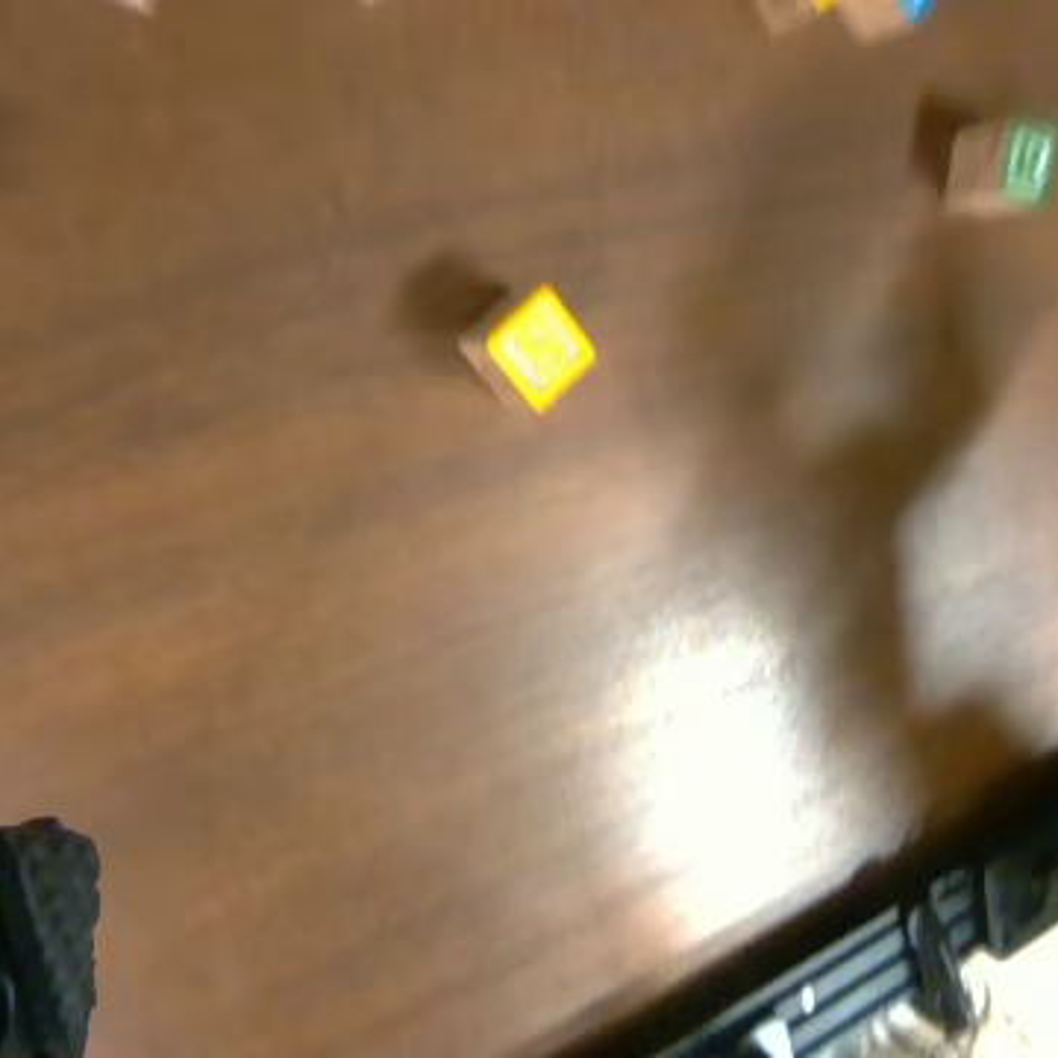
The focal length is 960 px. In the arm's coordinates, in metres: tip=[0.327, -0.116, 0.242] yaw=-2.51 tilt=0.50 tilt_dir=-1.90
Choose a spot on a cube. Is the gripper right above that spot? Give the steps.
Cube: pixel (1003, 171)
Going straight down, the gripper lands at: (253, 506)
Offset right in the picture: about 0.305 m
Offset up in the picture: about 0.130 m
Picture right, in the arm's axes = (cos(yaw), sin(yaw)) = (cos(-2.51), sin(-2.51)) = (-0.807, -0.590)
Picture up, in the arm's axes = (-sin(yaw), cos(yaw)) = (0.590, -0.807)
Move = offset right * picture right + offset up * picture up = 0.305 * (-0.807, -0.590) + 0.130 * (0.590, -0.807) = (-0.169, -0.285) m
New position = tip + move = (0.327, -0.116) + (-0.169, -0.285) = (0.158, -0.401) m
Distance to move = sqrt((-0.169)^2 + (-0.285)^2) = 0.331 m
Lined up (within 0.02 m)? 0.331 >= 0.02, so no
